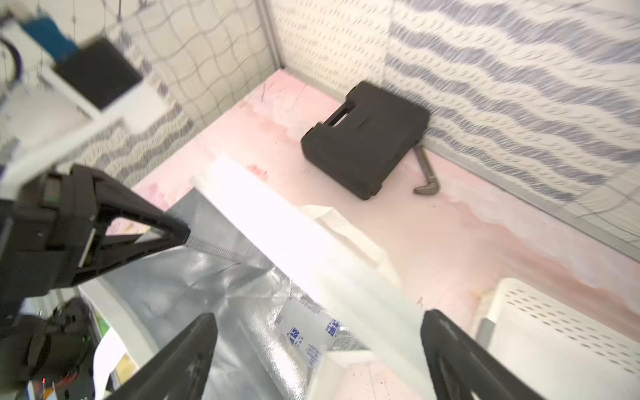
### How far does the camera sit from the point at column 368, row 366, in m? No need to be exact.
0.34 metres

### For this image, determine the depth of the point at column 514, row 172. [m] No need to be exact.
0.45 metres

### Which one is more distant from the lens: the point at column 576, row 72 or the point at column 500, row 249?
The point at column 500, row 249

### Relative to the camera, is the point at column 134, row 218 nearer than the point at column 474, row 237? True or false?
True

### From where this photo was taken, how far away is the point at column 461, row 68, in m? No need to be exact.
0.39 metres

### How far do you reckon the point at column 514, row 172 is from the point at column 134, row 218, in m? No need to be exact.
0.60 metres

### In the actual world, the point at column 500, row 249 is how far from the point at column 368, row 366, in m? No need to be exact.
0.29 metres

